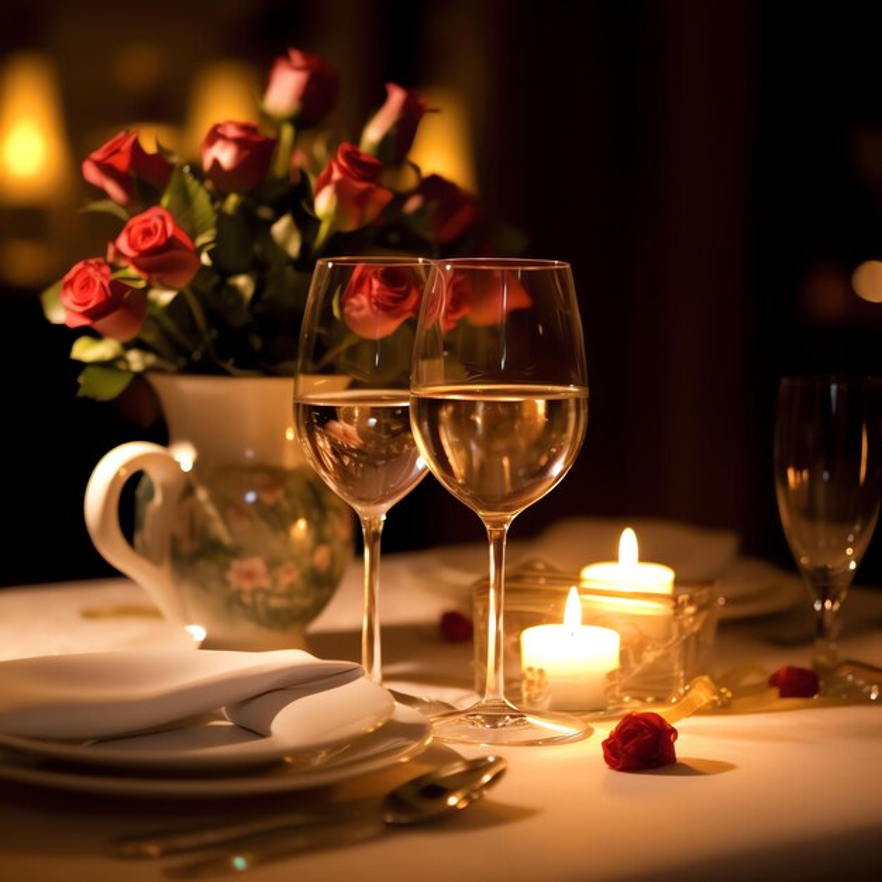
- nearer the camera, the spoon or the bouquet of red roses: spoon
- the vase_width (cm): 15.8
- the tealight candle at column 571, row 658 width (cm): 4.6
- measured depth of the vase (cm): 110.2
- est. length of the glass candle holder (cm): 11.4
